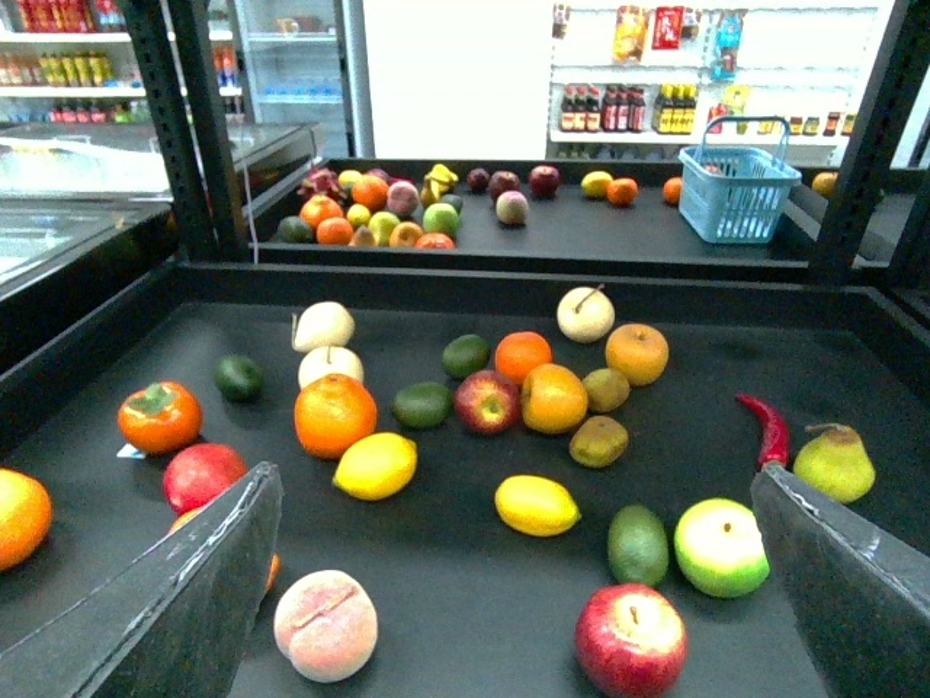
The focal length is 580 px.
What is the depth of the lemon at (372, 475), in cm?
62.0
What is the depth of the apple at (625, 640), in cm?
42.7
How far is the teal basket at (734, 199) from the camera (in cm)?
128.0
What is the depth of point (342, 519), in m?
0.613
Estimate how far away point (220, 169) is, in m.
0.994
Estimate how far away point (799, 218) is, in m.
1.280
